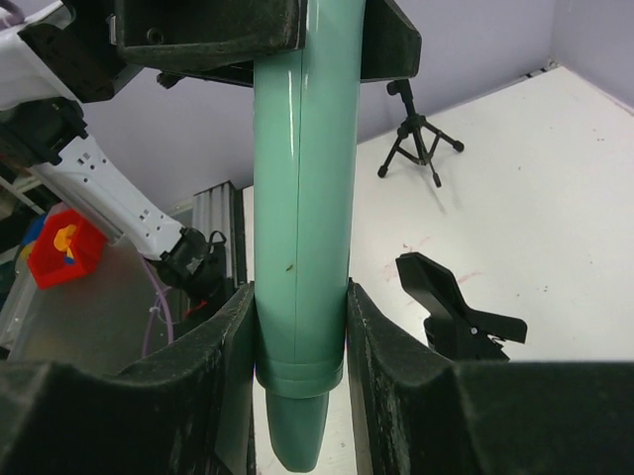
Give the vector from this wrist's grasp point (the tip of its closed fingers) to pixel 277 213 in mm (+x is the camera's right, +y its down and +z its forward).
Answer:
(-7, -28, -31)

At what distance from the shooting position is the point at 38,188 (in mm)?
2153

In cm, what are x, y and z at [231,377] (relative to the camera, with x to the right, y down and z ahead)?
(-2.1, 3.3, 9.3)

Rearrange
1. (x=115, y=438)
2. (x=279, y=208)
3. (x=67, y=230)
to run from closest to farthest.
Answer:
(x=115, y=438) → (x=279, y=208) → (x=67, y=230)

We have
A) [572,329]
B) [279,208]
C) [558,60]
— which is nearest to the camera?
[279,208]

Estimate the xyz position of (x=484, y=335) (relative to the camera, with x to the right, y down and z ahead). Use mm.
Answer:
(90, 52, 211)

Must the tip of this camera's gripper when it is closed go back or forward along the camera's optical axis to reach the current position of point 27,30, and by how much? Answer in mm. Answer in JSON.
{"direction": "forward", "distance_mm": 107}

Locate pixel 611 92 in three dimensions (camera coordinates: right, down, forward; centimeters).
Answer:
(51.8, -26.1, 68.1)

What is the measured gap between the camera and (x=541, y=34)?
77.9 cm

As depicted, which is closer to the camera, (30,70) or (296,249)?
(296,249)

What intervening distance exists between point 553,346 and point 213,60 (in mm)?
499

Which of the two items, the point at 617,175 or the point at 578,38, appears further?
the point at 578,38

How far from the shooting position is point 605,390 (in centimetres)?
3.2

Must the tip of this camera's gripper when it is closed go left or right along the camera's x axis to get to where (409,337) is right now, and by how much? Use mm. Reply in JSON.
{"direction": "right", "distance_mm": 27}

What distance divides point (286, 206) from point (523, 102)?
78.4cm

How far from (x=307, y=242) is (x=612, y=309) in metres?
0.506

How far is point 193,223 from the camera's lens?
853 millimetres

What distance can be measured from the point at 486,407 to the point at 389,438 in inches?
1.29

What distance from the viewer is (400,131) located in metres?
0.661

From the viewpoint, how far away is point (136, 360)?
658mm

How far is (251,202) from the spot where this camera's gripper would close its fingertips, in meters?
0.704

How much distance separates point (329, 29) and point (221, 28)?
34mm

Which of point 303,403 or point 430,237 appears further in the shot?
point 430,237

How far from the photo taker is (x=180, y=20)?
0.134 m

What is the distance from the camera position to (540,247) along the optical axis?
545 mm

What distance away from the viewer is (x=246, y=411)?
0.110 m

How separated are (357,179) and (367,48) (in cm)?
64.2
